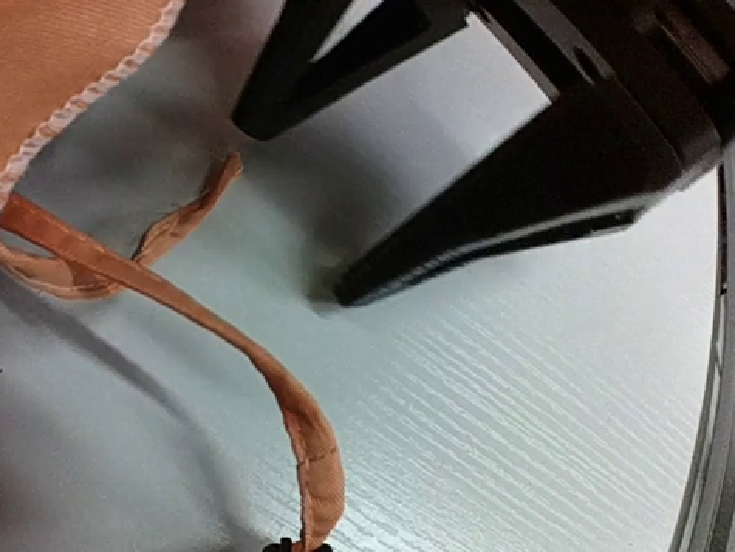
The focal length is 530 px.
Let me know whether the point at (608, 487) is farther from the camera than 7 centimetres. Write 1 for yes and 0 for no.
1
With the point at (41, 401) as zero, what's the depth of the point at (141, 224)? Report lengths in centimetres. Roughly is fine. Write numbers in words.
Three centimetres
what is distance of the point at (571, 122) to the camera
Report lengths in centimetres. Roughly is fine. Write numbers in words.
Nine centimetres
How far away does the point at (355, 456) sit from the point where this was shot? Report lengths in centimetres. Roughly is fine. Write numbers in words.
Twelve centimetres
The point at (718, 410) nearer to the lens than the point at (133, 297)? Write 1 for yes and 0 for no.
0
